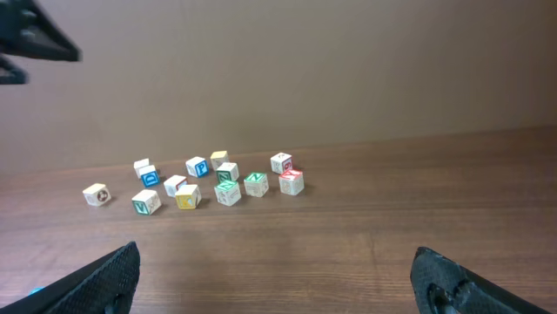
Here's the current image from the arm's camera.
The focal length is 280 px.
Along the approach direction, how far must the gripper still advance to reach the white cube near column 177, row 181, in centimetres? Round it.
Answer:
roughly 37 cm
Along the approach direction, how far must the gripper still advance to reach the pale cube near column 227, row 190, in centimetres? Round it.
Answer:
roughly 32 cm
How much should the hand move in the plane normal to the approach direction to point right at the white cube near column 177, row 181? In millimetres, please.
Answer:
179 mm to the left, 179 mm down
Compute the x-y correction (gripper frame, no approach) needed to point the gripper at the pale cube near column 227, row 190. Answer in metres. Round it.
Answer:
0.08 m to the left, 0.17 m down
